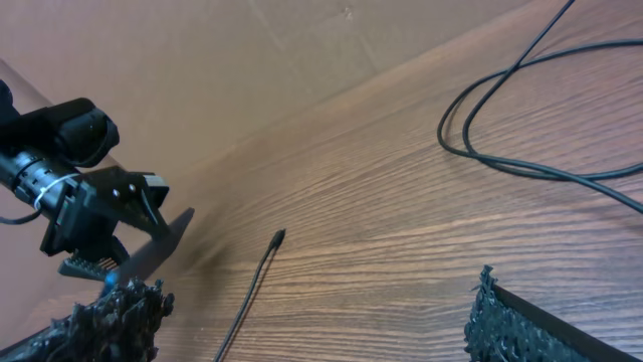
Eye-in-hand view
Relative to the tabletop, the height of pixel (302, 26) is 13.7 centimetres.
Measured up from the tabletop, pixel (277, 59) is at 11.2 centimetres.
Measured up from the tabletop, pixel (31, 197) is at 20.5 centimetres.
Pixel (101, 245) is 11.9 centimetres above the tabletop.
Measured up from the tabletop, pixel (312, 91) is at 2.4 centimetres.
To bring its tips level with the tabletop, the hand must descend 15.1 centimetres.
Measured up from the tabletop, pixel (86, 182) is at 18.7 centimetres.
